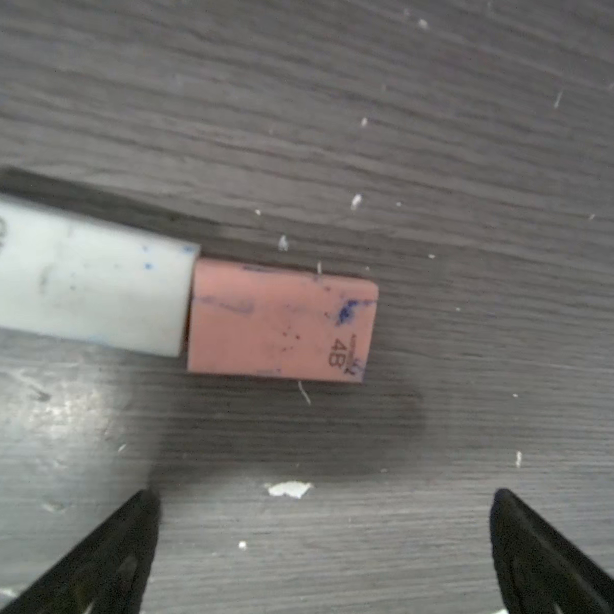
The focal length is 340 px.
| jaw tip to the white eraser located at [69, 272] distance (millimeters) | 84 |
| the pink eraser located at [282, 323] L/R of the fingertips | left |
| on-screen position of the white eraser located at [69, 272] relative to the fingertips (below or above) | above |
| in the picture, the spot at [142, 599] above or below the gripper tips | below |
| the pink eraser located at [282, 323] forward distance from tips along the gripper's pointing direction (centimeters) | 1.0 |
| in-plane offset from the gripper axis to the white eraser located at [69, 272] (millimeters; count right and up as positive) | -56, 62 |
